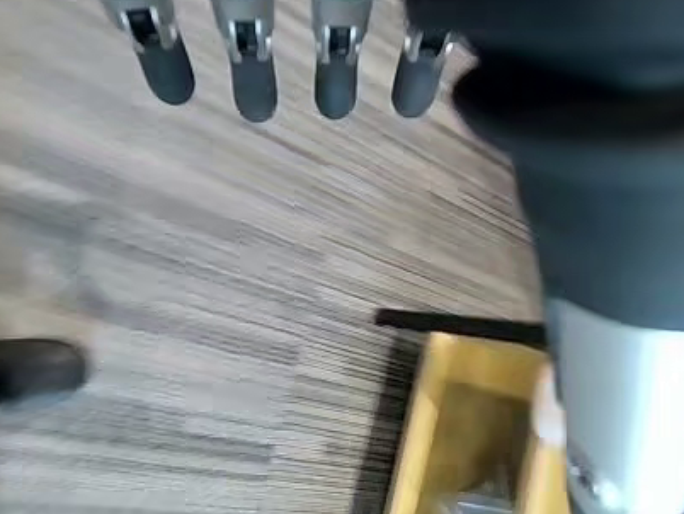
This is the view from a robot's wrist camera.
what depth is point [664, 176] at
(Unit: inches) Point [664, 176] sits about 2.7 inches away.
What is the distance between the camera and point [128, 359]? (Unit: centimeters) Somewhere near 60.9 centimeters.
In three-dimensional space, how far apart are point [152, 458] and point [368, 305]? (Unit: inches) The distance is about 14.0 inches.
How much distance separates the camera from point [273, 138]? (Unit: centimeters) 71.5 centimeters, roughly.
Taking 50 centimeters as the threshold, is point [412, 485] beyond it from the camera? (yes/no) Yes.
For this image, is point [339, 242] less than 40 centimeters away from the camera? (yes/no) No.
